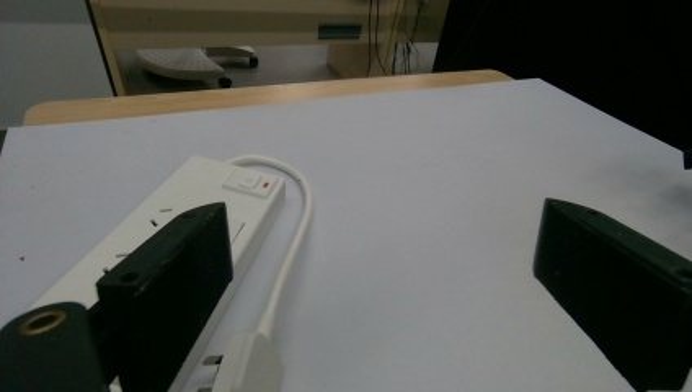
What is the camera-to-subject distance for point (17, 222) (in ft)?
0.837

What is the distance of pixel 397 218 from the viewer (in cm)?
32.1

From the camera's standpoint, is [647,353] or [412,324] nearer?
[647,353]

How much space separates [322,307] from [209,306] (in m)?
0.163

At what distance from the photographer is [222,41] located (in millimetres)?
1371

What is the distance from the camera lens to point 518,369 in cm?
22.5

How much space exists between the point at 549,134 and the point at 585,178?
103mm

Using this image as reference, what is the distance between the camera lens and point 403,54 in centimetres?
185.1

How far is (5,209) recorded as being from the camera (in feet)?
0.862

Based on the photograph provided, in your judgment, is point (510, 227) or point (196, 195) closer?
point (196, 195)

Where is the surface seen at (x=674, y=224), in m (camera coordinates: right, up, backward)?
(0.352, -0.030, -0.376)

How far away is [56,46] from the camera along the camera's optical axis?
1.116 metres

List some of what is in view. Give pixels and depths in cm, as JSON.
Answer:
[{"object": "plug", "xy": [248, 363], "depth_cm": 16.5}]

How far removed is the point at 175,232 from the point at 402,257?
8.92 inches

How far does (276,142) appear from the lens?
0.386 meters

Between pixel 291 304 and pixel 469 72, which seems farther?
pixel 469 72

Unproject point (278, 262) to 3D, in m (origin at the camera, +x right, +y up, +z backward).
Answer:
(-0.051, -0.049, -0.264)

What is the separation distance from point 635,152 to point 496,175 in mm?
263
